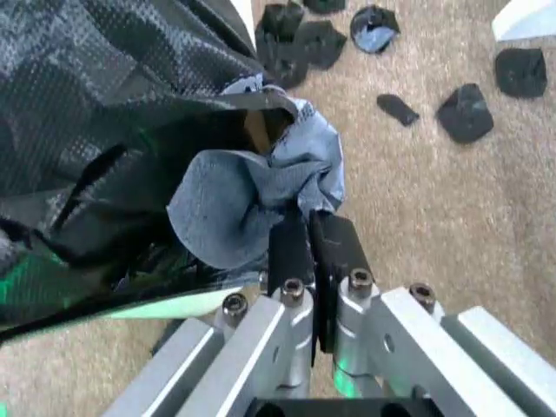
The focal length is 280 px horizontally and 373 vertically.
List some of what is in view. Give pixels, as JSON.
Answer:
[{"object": "bag", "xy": [104, 113]}]

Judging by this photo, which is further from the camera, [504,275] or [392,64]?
[392,64]

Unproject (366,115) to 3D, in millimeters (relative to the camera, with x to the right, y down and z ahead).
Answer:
(124, -97, 385)

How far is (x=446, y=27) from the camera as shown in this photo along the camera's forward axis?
40.2 centimetres

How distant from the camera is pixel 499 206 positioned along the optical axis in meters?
0.33

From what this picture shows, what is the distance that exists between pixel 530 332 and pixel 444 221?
0.365ft

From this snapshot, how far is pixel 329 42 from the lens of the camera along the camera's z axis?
16.65 inches

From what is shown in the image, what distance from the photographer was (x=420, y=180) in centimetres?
34.8

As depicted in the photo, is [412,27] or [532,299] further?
[412,27]

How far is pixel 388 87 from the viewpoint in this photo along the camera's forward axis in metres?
0.39

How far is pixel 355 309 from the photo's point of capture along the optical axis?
0.287ft

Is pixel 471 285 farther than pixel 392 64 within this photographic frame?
No

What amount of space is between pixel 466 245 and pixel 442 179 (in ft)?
0.21

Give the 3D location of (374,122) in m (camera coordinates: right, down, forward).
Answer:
(0.134, -0.089, 0.380)

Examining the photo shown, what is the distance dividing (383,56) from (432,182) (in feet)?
0.52

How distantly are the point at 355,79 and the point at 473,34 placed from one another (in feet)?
0.56

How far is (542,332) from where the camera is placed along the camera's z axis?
28.2cm

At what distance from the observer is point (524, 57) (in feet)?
1.22
